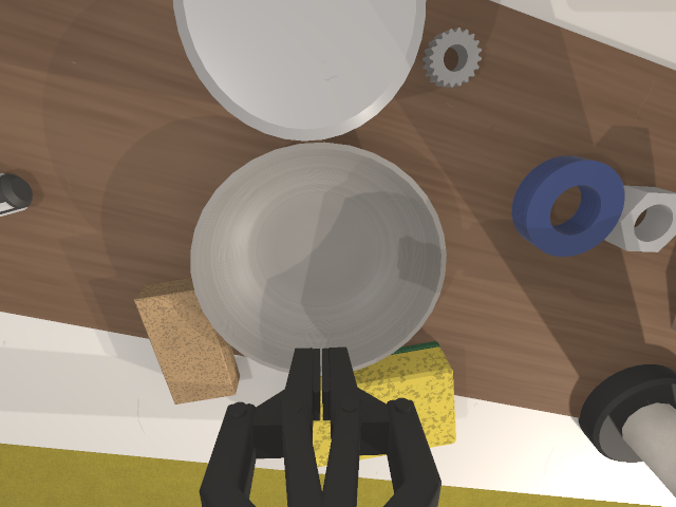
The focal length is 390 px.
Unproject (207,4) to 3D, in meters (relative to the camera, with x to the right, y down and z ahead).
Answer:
(-0.037, -0.070, 0.109)

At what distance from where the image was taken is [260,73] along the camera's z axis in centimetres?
11.6

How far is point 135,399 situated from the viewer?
29.6 cm

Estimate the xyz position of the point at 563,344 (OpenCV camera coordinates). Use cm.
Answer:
(17.6, 7.1, 30.2)

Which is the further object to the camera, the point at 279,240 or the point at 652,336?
the point at 652,336

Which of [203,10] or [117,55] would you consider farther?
[117,55]

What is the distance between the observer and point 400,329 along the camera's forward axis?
251 millimetres

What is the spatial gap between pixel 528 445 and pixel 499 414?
5.0 centimetres

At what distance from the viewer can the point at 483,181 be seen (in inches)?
9.75

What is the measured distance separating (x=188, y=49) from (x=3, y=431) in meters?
0.34

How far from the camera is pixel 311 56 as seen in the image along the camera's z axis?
0.379 feet

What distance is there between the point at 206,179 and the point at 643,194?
267mm

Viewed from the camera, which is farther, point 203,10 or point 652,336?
point 652,336

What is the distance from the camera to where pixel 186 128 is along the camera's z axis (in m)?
0.22

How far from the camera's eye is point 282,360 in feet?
0.82

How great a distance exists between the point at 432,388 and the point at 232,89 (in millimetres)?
227

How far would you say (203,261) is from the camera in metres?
0.22
